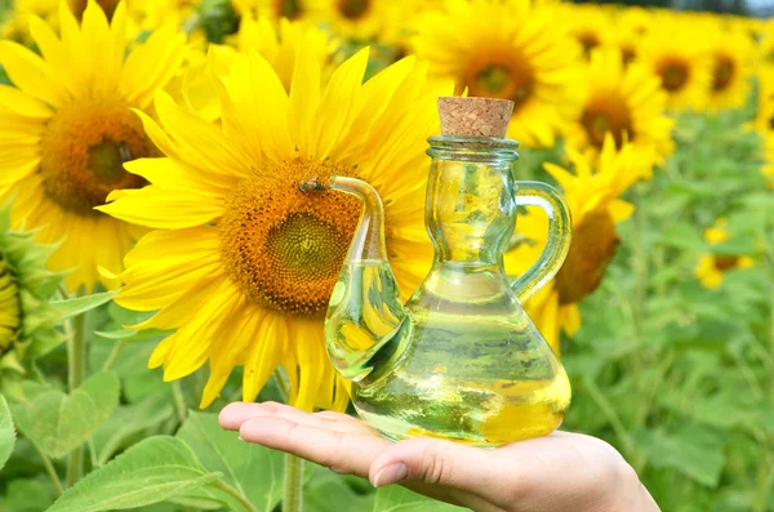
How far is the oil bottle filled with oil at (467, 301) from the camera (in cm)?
78.1
